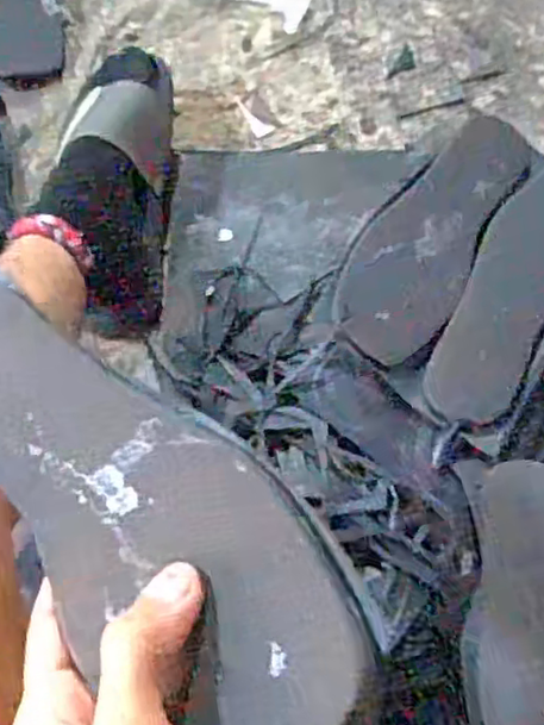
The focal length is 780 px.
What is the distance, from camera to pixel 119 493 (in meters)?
0.28

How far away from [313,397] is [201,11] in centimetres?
44.4

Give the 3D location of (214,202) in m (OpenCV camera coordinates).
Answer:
(-0.053, -0.147, 0.712)

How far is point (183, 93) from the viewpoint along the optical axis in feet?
2.49

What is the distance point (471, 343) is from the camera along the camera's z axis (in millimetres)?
602

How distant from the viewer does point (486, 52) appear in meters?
0.76

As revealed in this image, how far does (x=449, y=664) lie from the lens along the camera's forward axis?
49.8 cm

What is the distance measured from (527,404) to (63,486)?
0.40 meters

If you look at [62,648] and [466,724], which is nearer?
[62,648]

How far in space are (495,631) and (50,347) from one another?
1.148 feet

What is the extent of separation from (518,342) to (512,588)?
185mm

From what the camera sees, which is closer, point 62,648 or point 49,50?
point 62,648

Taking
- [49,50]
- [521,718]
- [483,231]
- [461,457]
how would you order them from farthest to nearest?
[49,50], [483,231], [461,457], [521,718]

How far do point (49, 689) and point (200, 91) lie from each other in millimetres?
626

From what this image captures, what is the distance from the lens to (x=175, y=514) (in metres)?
0.27

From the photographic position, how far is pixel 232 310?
2.207ft

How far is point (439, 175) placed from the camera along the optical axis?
668 mm

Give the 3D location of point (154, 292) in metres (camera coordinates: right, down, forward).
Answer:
(-0.101, -0.060, 0.667)

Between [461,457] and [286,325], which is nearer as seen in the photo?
[461,457]

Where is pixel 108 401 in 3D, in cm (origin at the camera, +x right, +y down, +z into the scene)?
(-6.1, 1.4, 29.1)

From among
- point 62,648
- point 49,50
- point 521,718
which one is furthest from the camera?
point 49,50

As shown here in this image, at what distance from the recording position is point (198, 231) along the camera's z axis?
702 mm

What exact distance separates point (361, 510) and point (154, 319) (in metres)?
0.24
